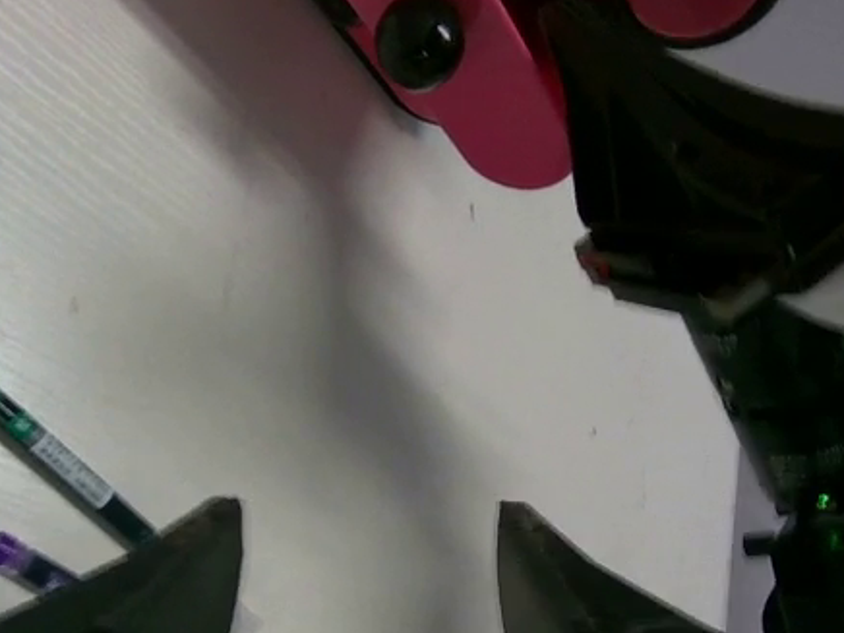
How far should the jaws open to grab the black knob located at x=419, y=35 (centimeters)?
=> about 2.9 centimeters
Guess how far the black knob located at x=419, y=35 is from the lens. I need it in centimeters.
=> about 24.2 centimeters
